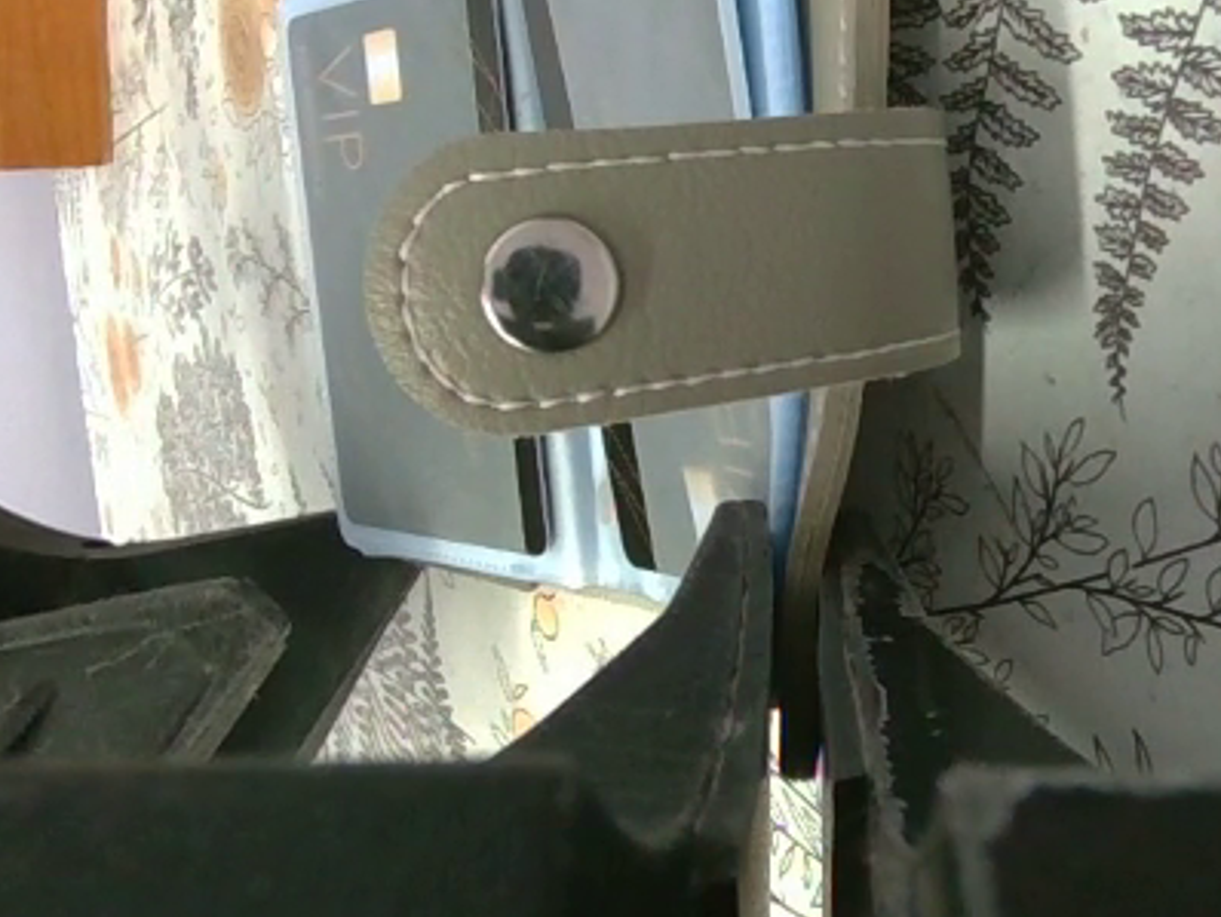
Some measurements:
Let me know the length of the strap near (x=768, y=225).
about 0.048m
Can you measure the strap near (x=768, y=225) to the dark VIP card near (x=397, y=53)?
about 0.116m
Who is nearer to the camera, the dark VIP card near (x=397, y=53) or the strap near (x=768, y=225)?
the strap
